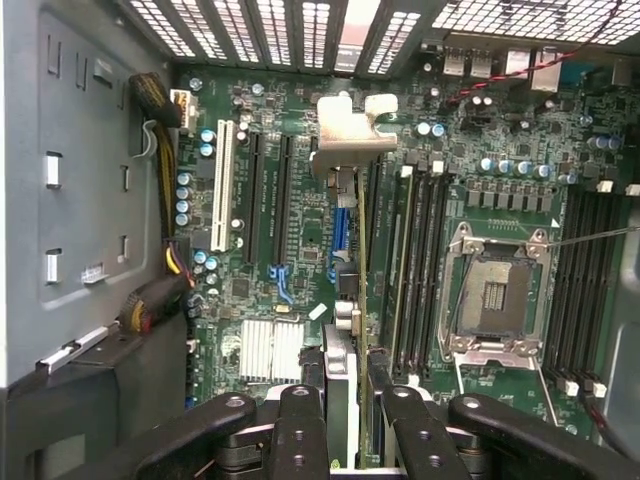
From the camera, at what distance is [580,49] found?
23.8 cm

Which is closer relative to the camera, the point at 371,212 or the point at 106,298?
the point at 106,298

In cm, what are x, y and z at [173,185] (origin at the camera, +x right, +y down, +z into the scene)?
(-9.8, -4.0, 26.4)

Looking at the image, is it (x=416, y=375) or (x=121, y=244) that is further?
(x=416, y=375)

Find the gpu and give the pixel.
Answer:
[345,301]

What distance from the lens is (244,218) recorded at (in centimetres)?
27.2

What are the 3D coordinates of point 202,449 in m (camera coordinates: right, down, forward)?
(-0.026, 0.046, 0.089)

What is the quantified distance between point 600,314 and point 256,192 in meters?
0.26

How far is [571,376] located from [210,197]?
0.29m

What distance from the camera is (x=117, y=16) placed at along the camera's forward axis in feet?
0.62

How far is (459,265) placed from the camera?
28.0 centimetres

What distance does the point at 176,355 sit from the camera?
0.787 ft

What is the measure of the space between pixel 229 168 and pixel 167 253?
6.7cm

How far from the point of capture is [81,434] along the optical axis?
15.6 cm

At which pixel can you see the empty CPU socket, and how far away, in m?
[492,294], 0.283 m

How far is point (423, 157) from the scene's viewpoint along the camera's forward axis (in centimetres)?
27.3

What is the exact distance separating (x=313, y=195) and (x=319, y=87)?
0.07 metres

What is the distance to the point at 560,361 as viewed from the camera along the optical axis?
0.934 ft

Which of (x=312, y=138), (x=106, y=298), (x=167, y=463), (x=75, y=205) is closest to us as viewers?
(x=167, y=463)
